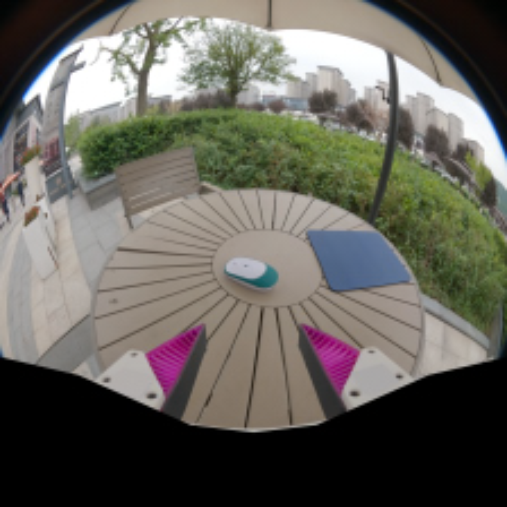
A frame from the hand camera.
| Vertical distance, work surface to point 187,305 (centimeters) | 0.0 |
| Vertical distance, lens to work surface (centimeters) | 28.3 |
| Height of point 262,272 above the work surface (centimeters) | 2.8 |
